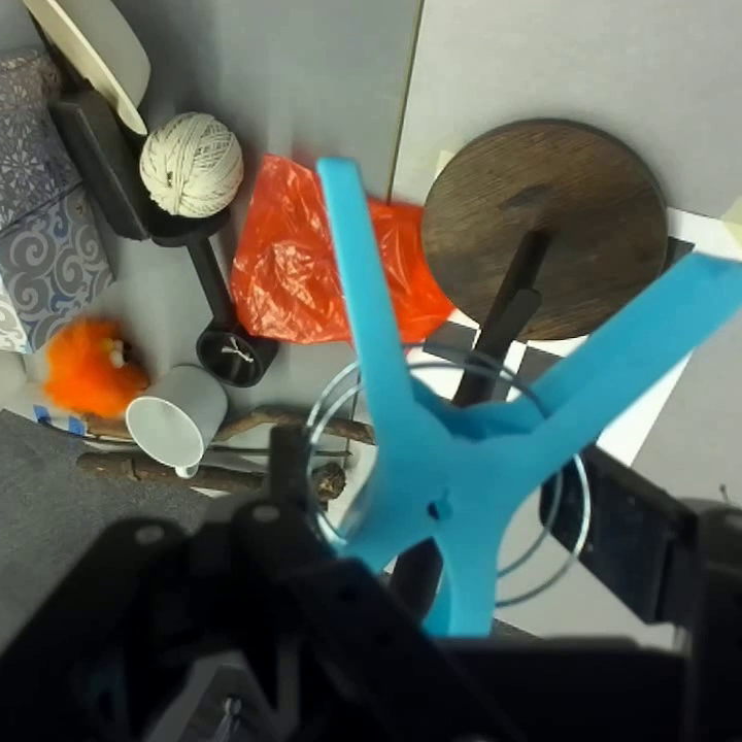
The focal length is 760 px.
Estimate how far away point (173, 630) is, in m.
0.12
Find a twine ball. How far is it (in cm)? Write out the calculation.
Location: (191, 163)
Opposite edges: (191, 113), (191, 216)
Size in the image = 216 − 113 = 103 px
True size ≈ 7.8 cm
Depth = focal length × true size ÷ size in the image = 760 × 7.8 ÷ 103 = 57.6 cm
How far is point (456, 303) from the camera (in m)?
0.61
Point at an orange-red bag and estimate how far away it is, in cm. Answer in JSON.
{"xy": [287, 292], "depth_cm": 65.3}
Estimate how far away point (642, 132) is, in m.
0.50
